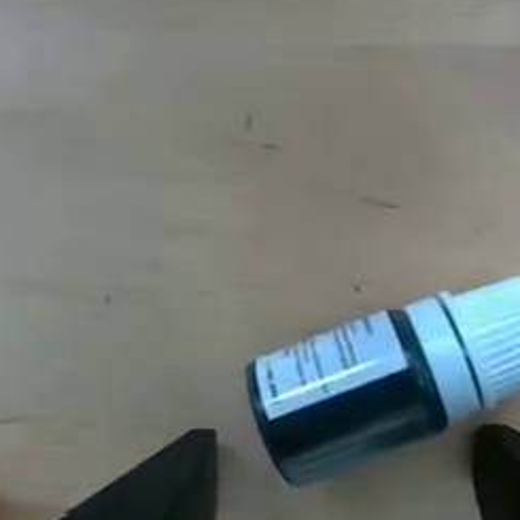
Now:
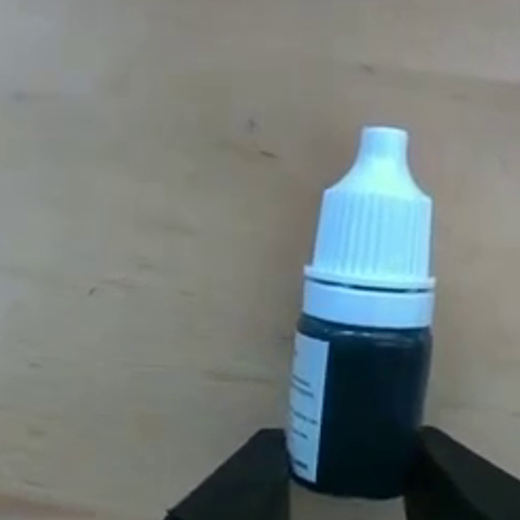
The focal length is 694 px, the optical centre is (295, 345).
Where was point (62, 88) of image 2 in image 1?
[58, 101]
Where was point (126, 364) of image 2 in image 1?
[148, 368]
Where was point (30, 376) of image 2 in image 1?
[57, 388]
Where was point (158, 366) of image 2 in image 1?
[180, 367]
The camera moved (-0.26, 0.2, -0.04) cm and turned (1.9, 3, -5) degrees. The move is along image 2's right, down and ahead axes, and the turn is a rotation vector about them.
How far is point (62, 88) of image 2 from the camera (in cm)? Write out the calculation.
In image 1: (58, 101)
Lens distortion: small
Corrected for the turn = (58, 101) rotated by (-1.9, -3, 5) degrees = (41, 101)
Parallax in x = 41 − 62 = -21 px
Pixels from centre = 41 − 295 = -254 px
Depth = (focal length × move right − pixels from centre × move ahead) ÷ parallax = (694 × (-0.26) − (-254) × (-0.04)) ÷ (-21) = (-180.44 − 10.16) ÷ (-21) = -190.6 ÷ (-21) = 9.1 cm
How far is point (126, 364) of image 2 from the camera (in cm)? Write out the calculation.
In image 1: (148, 368)
Lens distortion: small
Corrected for the turn = (148, 368) rotated by (-1.9, -3, 5) degrees = (107, 377)
Parallax in x = 107 − 126 = -19 px
Pixels from centre = 107 − 295 = -188 px
Depth = (focal length × move right − pixels from centre × move ahead) ÷ parallax = (694 × (-0.26) − (-188) × (-0.04)) ÷ (-19) = (-180.44 − 7.52) ÷ (-19) = -187.96 ÷ (-19) = 9.9 cm
